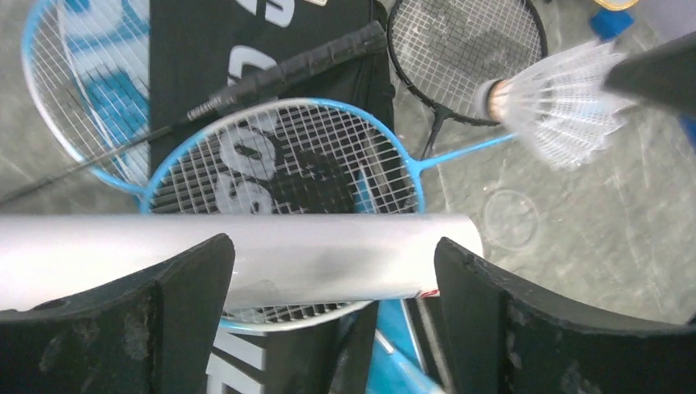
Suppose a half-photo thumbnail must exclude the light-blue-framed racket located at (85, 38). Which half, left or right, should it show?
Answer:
Right
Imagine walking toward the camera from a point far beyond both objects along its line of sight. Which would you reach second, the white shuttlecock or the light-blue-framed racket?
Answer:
The white shuttlecock
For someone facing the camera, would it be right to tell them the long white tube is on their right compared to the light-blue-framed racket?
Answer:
No
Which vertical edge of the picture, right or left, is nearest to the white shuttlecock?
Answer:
Right
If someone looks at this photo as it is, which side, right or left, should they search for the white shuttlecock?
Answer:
Right
